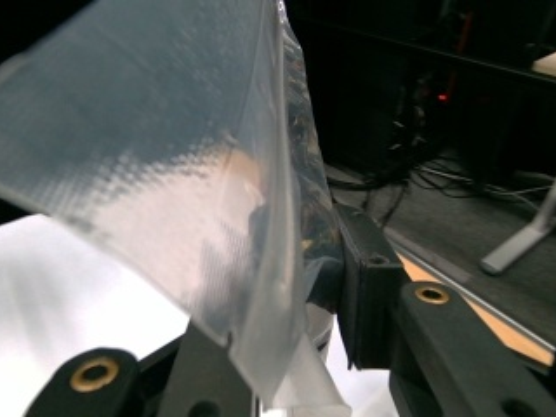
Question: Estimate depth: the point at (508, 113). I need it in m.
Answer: 1.481 metres

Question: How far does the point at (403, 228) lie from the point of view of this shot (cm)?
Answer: 159.0 centimetres

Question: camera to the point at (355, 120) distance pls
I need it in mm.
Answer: 1741 millimetres

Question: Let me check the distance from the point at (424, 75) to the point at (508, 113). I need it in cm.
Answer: 44.3 centimetres

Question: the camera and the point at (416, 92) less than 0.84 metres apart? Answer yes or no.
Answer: no

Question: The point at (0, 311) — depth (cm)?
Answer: 43.9 centimetres

